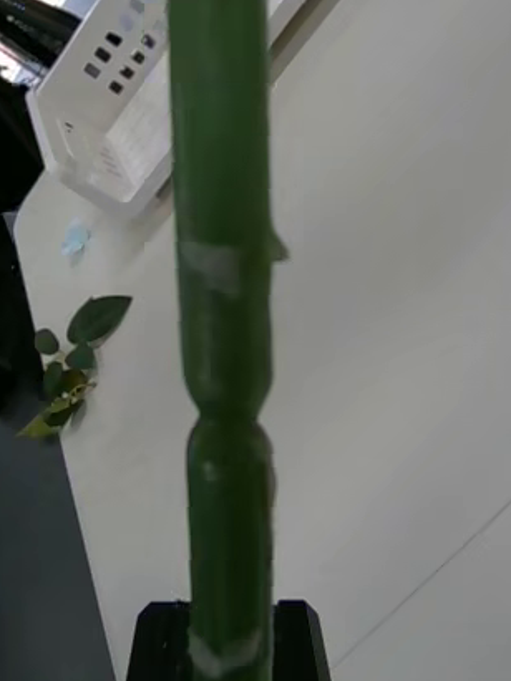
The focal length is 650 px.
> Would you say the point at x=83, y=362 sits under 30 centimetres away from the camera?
no
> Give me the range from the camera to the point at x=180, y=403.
~56.3 centimetres
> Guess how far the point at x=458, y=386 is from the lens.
~38.6 centimetres
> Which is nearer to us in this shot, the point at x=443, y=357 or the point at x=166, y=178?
the point at x=443, y=357
